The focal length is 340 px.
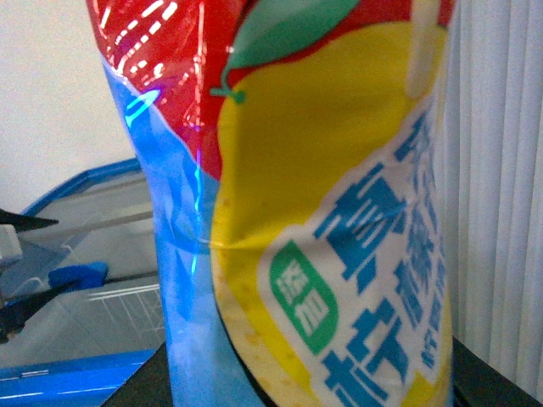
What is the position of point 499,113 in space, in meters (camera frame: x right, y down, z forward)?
(0.295, -0.122, 0.433)

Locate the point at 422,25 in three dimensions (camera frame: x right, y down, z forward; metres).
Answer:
(0.027, -0.033, 0.061)

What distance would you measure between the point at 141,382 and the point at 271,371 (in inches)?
0.92

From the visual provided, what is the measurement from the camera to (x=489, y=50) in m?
0.42

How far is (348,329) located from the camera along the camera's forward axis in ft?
0.20

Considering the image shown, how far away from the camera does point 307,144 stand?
0.06 metres

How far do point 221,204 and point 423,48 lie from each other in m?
0.05

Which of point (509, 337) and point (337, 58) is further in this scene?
point (509, 337)

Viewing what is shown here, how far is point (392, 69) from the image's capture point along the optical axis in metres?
0.06

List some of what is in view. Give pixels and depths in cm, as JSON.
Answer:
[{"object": "drink", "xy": [322, 212], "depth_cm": 6.2}]

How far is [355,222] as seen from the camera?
6.3 cm

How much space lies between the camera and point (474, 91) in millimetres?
456

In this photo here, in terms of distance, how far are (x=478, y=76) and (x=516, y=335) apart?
391mm

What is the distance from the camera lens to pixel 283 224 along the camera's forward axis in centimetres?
6.1

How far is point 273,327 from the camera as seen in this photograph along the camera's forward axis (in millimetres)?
60

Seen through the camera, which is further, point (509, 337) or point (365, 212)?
point (509, 337)

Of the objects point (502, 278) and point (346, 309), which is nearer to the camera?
point (346, 309)

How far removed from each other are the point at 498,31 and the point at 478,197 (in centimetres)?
22.5
